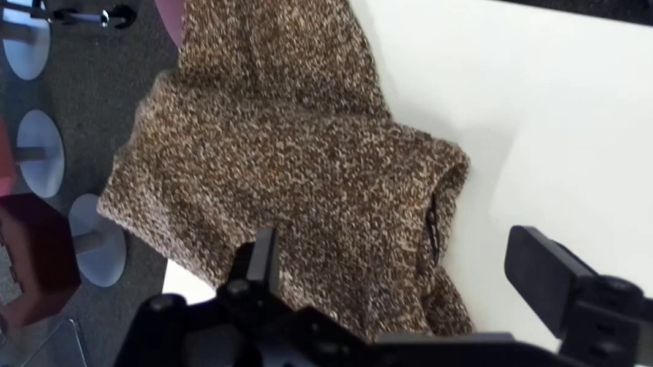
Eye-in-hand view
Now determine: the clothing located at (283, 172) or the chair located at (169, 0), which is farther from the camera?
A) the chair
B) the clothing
A
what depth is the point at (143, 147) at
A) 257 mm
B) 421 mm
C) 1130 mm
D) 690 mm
B
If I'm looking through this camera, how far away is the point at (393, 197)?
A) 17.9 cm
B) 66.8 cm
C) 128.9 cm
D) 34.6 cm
D
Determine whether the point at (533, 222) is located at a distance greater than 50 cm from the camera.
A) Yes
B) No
B
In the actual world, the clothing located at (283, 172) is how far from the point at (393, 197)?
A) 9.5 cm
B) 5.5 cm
A
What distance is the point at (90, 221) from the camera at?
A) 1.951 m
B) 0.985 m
A
